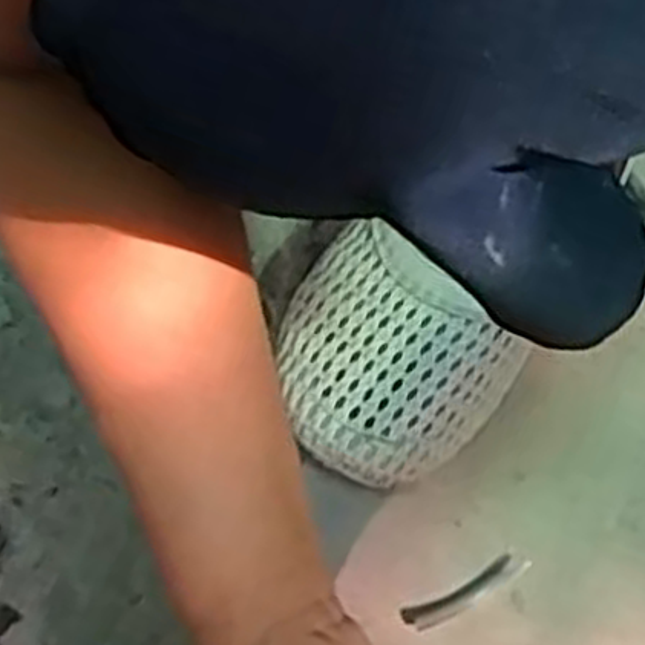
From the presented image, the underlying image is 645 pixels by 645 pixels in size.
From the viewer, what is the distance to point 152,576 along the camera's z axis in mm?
483

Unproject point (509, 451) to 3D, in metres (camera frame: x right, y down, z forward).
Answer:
(0.082, 0.057, 0.511)

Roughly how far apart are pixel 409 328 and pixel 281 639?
20.5cm

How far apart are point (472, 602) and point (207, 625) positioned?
0.193 m

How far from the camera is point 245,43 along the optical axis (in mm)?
168

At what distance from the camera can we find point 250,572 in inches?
12.31

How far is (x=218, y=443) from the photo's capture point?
1.070 feet

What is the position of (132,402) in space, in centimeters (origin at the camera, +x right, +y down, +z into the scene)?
(-5.7, 2.4, 32.8)

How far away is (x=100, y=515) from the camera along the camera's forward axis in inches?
19.67

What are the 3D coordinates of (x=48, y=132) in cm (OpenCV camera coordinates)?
(-8.7, -6.0, 34.1)

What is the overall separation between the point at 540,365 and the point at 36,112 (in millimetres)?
277

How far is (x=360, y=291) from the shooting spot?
50.4cm

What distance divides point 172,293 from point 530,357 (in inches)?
9.16

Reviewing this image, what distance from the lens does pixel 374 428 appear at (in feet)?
1.563

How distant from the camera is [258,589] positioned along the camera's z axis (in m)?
0.312

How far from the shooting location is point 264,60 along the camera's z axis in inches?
6.69
